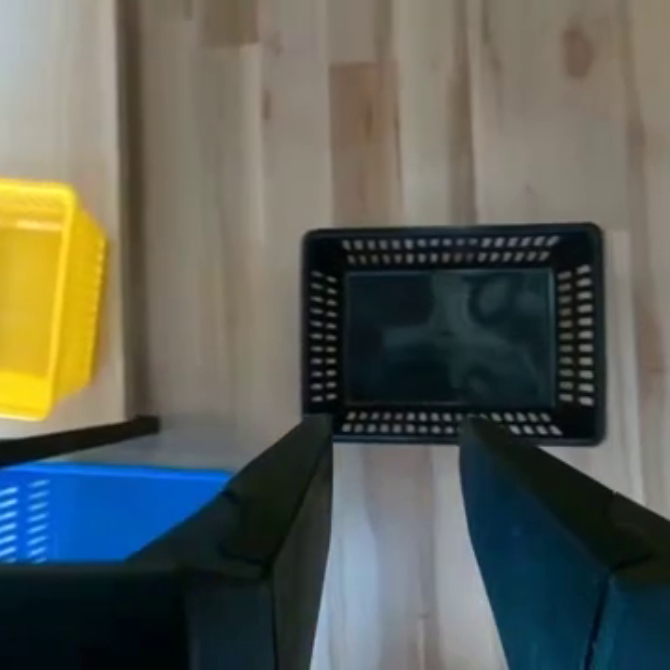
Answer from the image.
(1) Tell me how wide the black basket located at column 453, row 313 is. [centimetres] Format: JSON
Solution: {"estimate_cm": 15.6}
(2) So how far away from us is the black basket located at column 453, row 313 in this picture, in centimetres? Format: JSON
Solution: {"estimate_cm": 36.5}
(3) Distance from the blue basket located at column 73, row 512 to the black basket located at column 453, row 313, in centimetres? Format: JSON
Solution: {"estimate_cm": 27.4}
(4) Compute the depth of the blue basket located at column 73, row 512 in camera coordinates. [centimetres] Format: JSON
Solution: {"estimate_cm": 38.9}
